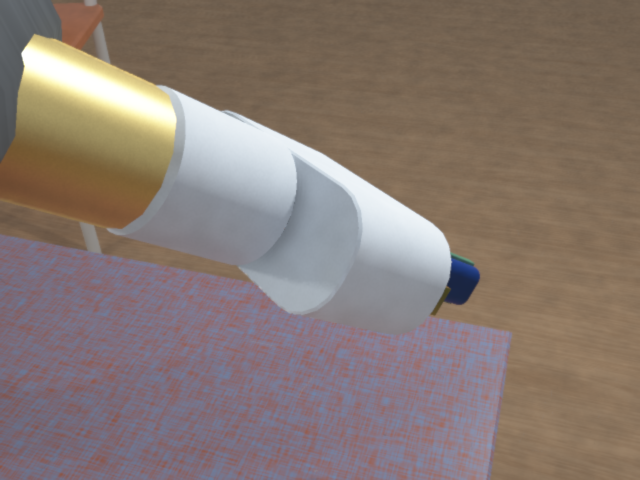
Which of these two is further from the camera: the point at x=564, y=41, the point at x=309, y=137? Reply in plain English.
The more distant is the point at x=564, y=41.
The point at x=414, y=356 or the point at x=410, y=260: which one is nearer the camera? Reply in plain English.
The point at x=410, y=260, I think.
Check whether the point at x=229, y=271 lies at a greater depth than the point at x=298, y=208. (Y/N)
Y.
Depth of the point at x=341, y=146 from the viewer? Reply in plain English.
Depth: 1.98 m.
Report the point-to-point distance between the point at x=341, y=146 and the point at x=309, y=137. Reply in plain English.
I get 0.11 m.
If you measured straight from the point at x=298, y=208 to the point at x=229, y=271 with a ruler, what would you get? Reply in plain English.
Somewhere around 1.30 m.
